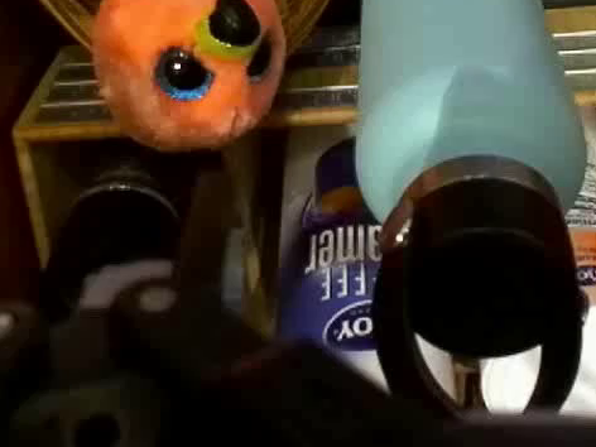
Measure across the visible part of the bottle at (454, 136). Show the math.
Real size ~ 7.0 cm
Endpoints: (358, 135), (584, 139)
Size in pixels = sqrt((584 - 358)**2 + (139 - 135)**2) = 226 px
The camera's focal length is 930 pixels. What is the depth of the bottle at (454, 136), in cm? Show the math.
Depth = focal length * real size / size in pixels = 930 * 7.0 / 226 = 28.8 cm
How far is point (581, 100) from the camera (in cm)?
40.4
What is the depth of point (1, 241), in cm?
43.1
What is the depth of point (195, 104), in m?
0.357
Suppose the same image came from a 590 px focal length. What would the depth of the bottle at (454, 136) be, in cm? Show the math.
Depth = focal length * real size / size in pixels = 590 * 7.0 / 226 = 18.3 cm
